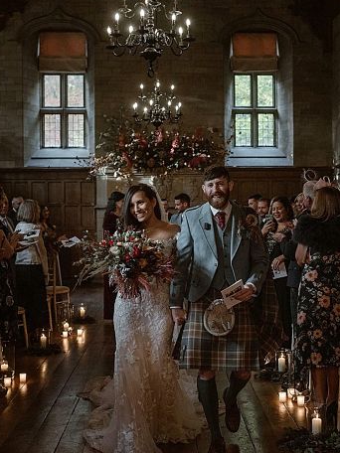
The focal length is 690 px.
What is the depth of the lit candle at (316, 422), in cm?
423.4
